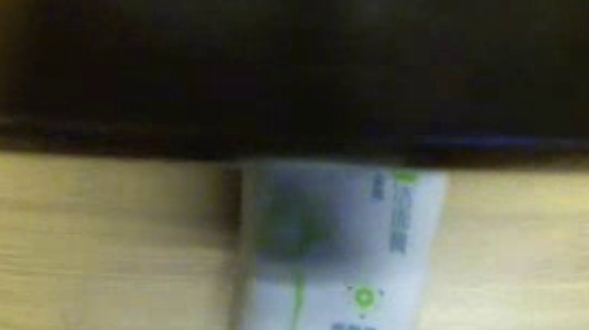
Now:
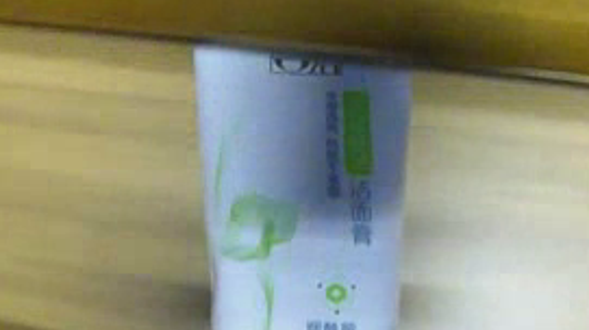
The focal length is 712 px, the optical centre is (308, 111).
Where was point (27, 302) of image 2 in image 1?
out of view
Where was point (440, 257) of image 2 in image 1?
out of view
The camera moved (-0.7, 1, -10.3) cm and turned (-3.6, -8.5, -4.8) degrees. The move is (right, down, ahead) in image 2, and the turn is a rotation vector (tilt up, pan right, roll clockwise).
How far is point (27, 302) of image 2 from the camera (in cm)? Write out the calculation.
Match in image 1: out of view, so can't triangulate
Depth ≈ 26.4 cm
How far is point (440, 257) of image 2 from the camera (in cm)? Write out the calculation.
Match in image 1: out of view, so can't triangulate
Depth ≈ 25.3 cm
